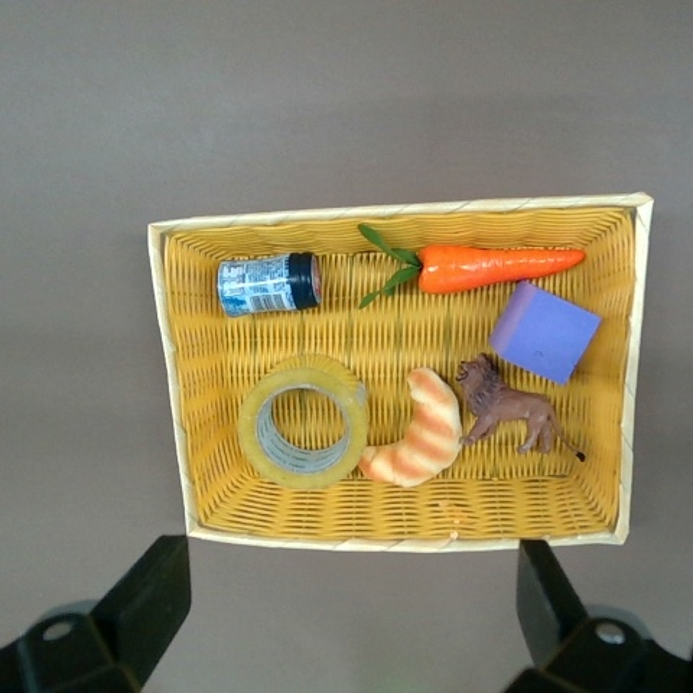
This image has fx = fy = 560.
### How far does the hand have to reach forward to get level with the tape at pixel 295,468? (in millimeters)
The gripper's remaining advance to be level with the tape at pixel 295,468 is 313 mm.

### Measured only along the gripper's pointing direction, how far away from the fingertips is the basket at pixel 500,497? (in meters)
Only counting the approach direction, the basket at pixel 500,497 is forward of the fingertip plane by 0.339 m.

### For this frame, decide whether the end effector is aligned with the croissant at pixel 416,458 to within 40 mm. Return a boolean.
false

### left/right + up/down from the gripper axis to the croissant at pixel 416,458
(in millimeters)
The sideways and vertical offset from the gripper's axis to the croissant at pixel 416,458 is 32 mm right and 76 mm down.

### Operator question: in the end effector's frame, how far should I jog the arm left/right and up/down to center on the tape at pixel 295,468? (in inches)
The alignment correction needed for the tape at pixel 295,468 in the tool frame is 2.9 in left and 3.2 in down.

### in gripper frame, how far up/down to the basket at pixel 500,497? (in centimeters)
The up/down move of the end effector in its own frame that lines it up with the basket at pixel 500,497 is 11.8 cm down.

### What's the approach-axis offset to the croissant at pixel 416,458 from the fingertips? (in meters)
Along where the gripper points, the separation between its tips and the croissant at pixel 416,458 is 0.328 m.

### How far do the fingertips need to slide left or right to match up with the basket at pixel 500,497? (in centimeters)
The sideways correction needed to align the end effector with the basket at pixel 500,497 is 11.0 cm right.

